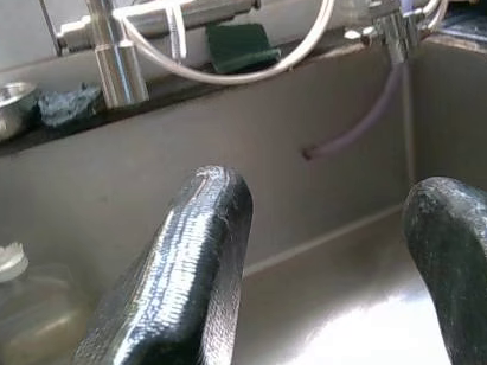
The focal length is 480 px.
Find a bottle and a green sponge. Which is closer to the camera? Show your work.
Bottle: at (36, 318), depth ≈ 39.0 cm
Green sponge: at (241, 47), depth ≈ 49.4 cm
Comparison: 39.0 < 49.4
Closer to the camera: bottle
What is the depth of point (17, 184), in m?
0.415
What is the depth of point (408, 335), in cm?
46.6
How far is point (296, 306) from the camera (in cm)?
51.8
